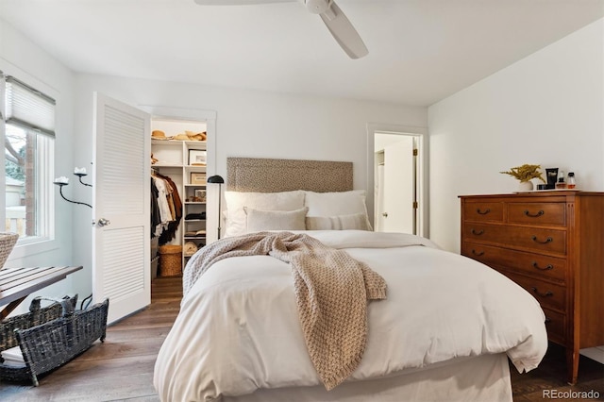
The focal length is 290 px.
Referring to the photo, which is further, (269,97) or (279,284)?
(269,97)

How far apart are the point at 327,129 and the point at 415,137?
136 cm

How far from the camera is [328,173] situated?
3.66 m

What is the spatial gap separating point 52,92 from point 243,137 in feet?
5.92

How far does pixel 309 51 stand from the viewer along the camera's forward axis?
2.57 m

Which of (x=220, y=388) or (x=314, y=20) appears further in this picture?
(x=314, y=20)

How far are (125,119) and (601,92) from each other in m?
3.89

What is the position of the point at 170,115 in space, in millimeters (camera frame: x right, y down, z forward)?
(-1469, -953, 3244)

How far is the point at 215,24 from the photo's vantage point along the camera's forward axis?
2.17 metres

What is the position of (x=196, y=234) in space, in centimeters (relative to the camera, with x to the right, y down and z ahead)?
(-157, 50, 433)

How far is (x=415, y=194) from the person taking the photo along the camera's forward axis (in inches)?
162

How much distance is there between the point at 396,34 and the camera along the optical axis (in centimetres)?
229

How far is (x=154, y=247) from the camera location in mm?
4113

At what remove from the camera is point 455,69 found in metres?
2.90

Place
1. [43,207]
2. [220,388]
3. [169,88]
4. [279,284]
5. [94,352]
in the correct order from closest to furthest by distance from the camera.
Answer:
1. [220,388]
2. [279,284]
3. [94,352]
4. [43,207]
5. [169,88]

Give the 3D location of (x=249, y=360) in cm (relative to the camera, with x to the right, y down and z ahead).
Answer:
(-20, 61, 111)

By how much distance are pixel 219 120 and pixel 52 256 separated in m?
2.09

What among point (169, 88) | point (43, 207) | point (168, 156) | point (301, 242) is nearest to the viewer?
point (301, 242)

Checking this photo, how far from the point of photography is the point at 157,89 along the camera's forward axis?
3.22m

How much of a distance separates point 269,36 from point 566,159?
257 cm

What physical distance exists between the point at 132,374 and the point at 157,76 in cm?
278

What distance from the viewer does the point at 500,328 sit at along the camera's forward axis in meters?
1.37

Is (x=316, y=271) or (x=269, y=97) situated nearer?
(x=316, y=271)
